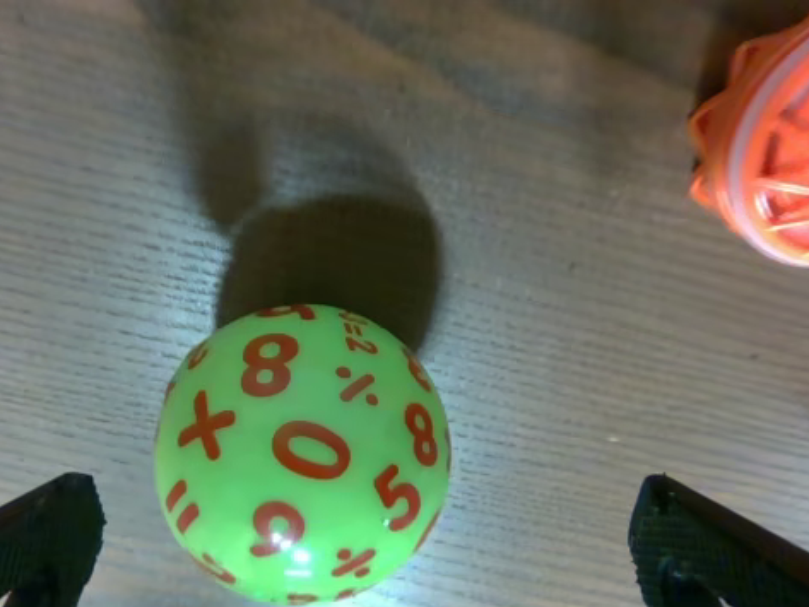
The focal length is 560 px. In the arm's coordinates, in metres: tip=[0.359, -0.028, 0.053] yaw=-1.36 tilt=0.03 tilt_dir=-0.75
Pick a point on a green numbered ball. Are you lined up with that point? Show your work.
Green numbered ball: at (305, 441)
Where the gripper would land: (351, 493)
Offset right in the picture: about -0.008 m
Offset up in the picture: about 0.008 m
Picture right, in the arm's axes = (cos(yaw), sin(yaw)) = (cos(-1.36), sin(-1.36)) = (0.209, -0.978)
Picture up, in the arm's axes = (-sin(yaw), cos(yaw)) = (0.978, 0.209)
Move = offset right * picture right + offset up * picture up = -0.008 * (0.209, -0.978) + 0.008 * (0.978, 0.209) = (0.006, 0.009) m
New position = tip + move = (0.359, -0.028) + (0.006, 0.009) = (0.365, -0.019) m
Length of the move = sqrt(0.006^2 + 0.009^2) = 0.011 m
Lined up (within 0.02 m)? 0.011 < 0.02, so yes
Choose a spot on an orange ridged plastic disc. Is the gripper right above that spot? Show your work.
Orange ridged plastic disc: at (794, 134)
Where the gripper would land: (351, 493)
Offset right in the picture: about 0.086 m
Offset up in the picture: about 0.056 m
Picture right, in the arm's axes = (cos(yaw), sin(yaw)) = (cos(-1.36), sin(-1.36)) = (0.209, -0.978)
Picture up, in the arm's axes = (-sin(yaw), cos(yaw)) = (0.978, 0.209)
Move = offset right * picture right + offset up * picture up = 0.086 * (0.209, -0.978) + 0.056 * (0.978, 0.209) = (0.073, -0.072) m
New position = tip + move = (0.359, -0.028) + (0.073, -0.072) = (0.432, -0.100) m
Length of the move = sqrt(0.073^2 + (-0.072)^2) = 0.103 m
Lined up (within 0.02 m)? 0.103 >= 0.02, so no
